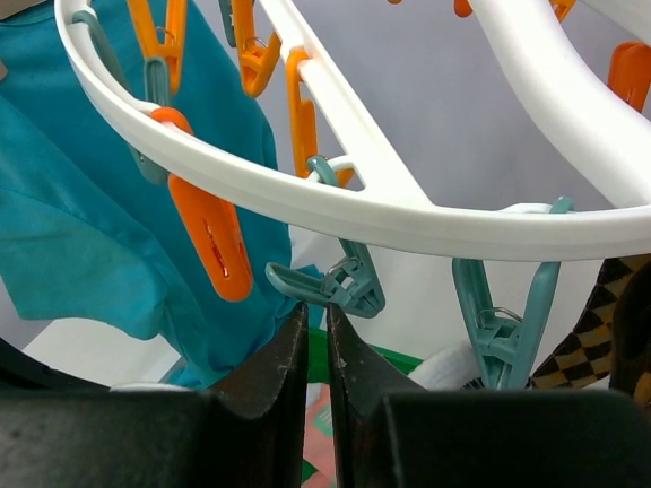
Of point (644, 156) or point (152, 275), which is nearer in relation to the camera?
point (644, 156)

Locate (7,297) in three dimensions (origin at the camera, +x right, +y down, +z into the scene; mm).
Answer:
(-539, 91, 732)

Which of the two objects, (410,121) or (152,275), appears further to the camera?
(410,121)

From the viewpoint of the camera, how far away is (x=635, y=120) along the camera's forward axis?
136mm

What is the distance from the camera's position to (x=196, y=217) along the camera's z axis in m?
0.15

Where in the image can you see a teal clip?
(340, 285)

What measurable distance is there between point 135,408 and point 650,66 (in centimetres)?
26.4

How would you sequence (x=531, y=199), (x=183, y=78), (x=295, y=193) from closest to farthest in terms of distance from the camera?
(x=295, y=193), (x=183, y=78), (x=531, y=199)

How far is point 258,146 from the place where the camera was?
571 millimetres

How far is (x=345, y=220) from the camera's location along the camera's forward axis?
0.12 meters

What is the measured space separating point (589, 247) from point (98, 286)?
36.3 centimetres

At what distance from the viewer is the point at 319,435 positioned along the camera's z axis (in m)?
0.51

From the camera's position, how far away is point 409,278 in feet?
2.27

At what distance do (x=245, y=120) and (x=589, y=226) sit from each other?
0.50 m

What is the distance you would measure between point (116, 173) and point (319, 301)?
11.39 inches

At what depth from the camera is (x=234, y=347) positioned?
57.5cm

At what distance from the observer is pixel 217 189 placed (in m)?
0.13

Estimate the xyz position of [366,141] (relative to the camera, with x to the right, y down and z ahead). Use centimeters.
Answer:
(1.2, -2.9, 12.8)
